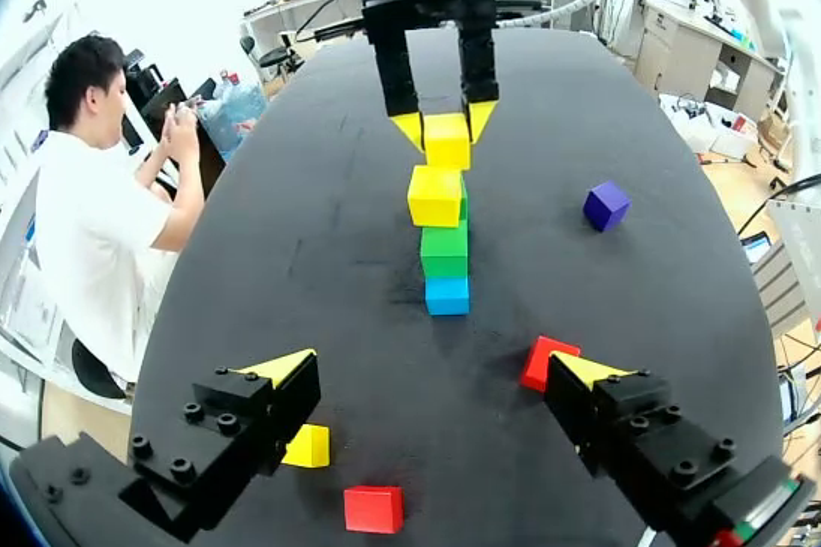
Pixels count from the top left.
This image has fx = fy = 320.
required jaw opening for the yellow cube @ (435,195) ... 3.2 centimetres
the purple cube @ (607,204) distance to camera ... 24.7 centimetres
the yellow cube @ (435,195) depth value ... 19.1 centimetres
measured depth of the red cube @ (372,507) ... 13.7 centimetres
